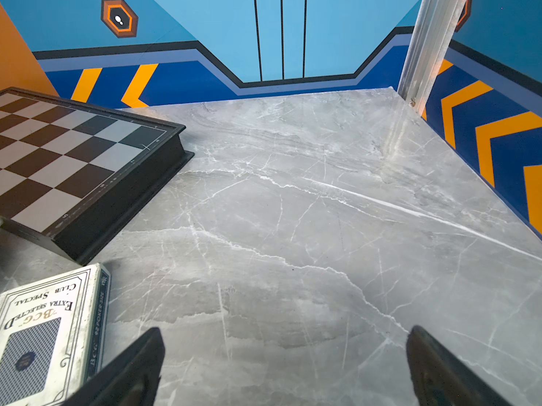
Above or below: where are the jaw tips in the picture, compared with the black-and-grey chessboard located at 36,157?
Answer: Below
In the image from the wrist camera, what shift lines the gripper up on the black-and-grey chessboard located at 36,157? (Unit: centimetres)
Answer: Left 25.7 cm, up 1.4 cm
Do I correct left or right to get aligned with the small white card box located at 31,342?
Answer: Left
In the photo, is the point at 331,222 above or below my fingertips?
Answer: Above
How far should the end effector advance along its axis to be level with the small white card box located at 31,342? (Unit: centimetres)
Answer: Approx. 3.9 cm
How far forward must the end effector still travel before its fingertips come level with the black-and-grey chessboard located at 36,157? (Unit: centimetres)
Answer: Approx. 17.8 cm
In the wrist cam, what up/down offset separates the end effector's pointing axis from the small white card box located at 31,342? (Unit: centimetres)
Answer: Down 5.7 cm
